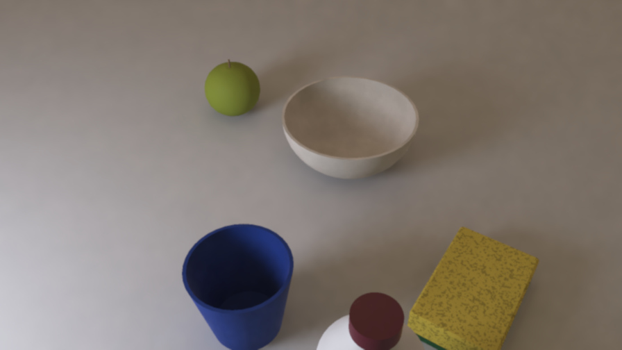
The 3D distance between the sponge seen at (472, 294) and the bowl seen at (350, 126) comes to 27 centimetres.
When the sponge seen at (472, 294) and the bowl seen at (350, 126) are compared by camera distance, the farther is the bowl.
From the lens, the spot at (347, 112) is about 67 centimetres away.
The real-world distance between the cup seen at (240, 283) and the spot at (359, 84) is approximately 28 centimetres.
The actual distance between the spot at (354, 323) and the spot at (467, 231) is close to 25 centimetres.
The camera sees the spot at (467, 231) at a depth of 52 centimetres.
From where the picture was taken, the cup seen at (240, 283) is about 50 centimetres away.
